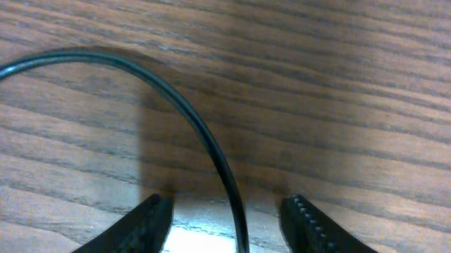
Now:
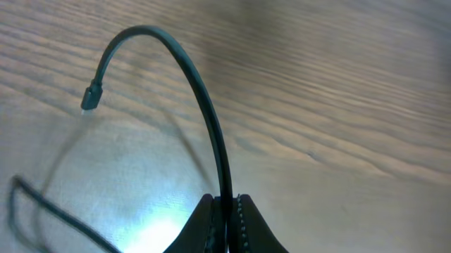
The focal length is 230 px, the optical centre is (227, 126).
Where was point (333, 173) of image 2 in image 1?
out of view
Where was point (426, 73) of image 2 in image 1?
out of view
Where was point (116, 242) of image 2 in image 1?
out of view
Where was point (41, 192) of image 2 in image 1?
out of view
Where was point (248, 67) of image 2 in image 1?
[338, 88]
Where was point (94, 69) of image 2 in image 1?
out of view
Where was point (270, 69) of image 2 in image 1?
[395, 86]
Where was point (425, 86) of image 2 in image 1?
out of view
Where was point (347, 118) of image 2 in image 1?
out of view
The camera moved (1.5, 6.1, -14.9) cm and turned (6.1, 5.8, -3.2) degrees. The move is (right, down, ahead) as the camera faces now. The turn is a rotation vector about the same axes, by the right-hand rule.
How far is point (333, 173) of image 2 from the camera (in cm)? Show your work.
Same point in image 1: out of view, so can't triangulate
Depth by eye: about 26.9 cm
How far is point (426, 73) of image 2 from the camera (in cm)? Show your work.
Same point in image 1: out of view, so can't triangulate
Depth by eye: about 28.9 cm
